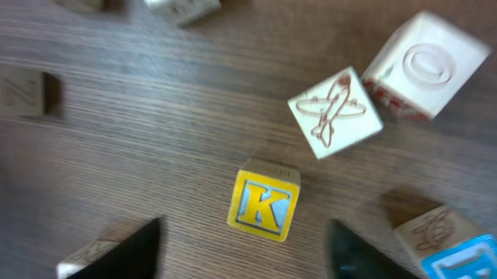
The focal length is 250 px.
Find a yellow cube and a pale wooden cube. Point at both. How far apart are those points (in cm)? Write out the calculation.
Yellow cube: at (266, 190), depth ≈ 11.7 cm
Pale wooden cube: at (21, 80), depth ≈ 15.7 cm
Difference across the image ≈ 16.2 cm
Depth difference = 15.7 - 11.7 = 4.0 cm
Straight-line distance = √(difference across the image² + depth difference²) = √(16.2² + 4.0²) = 16.7 cm
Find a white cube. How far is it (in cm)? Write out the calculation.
Pixel: (335, 115)
Edges: (303, 131), (368, 97)
Size in pixels = √((368 - 303)² + (131 - 97)²) = 73 px
True size ≈ 3.0 cm
Distance from the camera = focal length · true size / size in pixels = 250 · 3.0 / 73 = 10.3 cm
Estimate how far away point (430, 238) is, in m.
0.116
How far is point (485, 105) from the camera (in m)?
0.123
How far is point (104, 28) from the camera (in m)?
0.158
